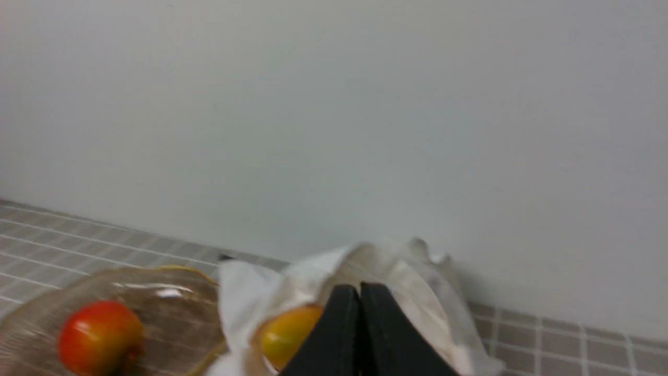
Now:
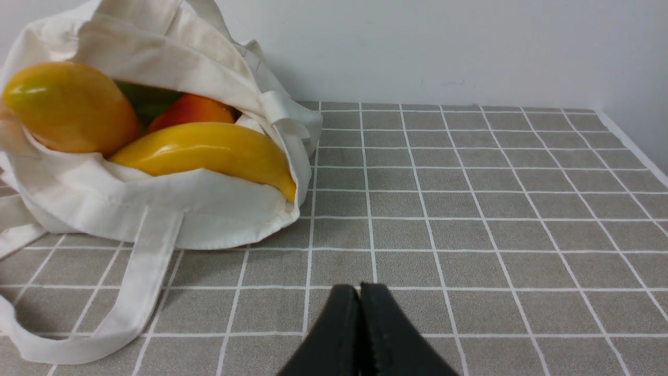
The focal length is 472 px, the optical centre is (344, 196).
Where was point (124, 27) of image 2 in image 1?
[352, 270]
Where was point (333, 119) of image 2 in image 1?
[510, 333]
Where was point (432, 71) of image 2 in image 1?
[623, 303]
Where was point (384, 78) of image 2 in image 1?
[568, 298]
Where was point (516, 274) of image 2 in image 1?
out of view
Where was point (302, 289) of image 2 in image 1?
out of view
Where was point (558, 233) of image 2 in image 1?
out of view
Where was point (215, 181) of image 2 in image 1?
out of view
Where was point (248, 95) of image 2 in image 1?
[442, 339]
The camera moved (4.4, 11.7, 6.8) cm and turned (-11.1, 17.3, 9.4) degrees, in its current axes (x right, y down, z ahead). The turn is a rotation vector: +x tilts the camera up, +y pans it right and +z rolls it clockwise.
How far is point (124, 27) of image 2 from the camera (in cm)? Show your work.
Match in image 1: (352, 270)
Lens distortion: small
Without the rotation = (352, 270) rotated by (11.1, -17.3, -9.4) degrees = (212, 188)
Disparity in y = 188 - 27 = 161 px
Pixels from centre = 188 - 196 = -8 px
Depth = (focal length * move down - pixels from centre * move ahead) / disparity = (472 * 11.7 - (-8) * 6.8) / 161 = (5522.4 - (-54.4)) / 161 = 5576.8 / 161 = 34.6 cm
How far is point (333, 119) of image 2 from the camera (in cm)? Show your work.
Match in image 1: (510, 333)
Lens distortion: small
Without the rotation = (510, 333) rotated by (11.1, -17.3, -9.4) degrees = (370, 218)
Disparity in y = 218 - 119 = 99 px
Pixels from centre = 218 - 196 = 22 px
Depth = (focal length * move down - pixels from centre * move ahead) / disparity = (472 * 11.7 - 22 * 6.8) / 99 = (5522.4 - 149.6) / 99 = 5372.8 / 99 = 54.3 cm
